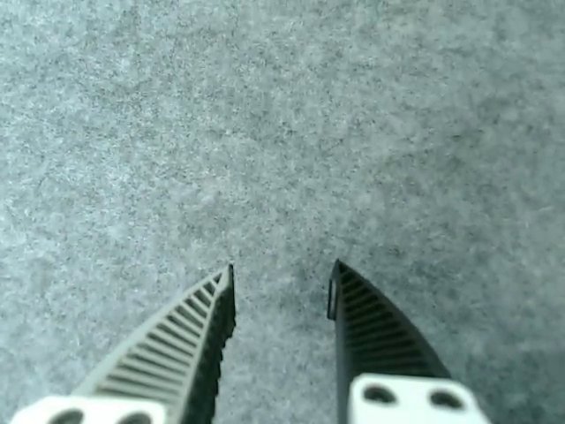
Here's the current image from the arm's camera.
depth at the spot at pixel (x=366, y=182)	7.1 inches
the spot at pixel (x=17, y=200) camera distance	7.2 inches
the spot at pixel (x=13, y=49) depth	7.6 inches
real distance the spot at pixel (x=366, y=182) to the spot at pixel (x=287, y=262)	2.0 inches
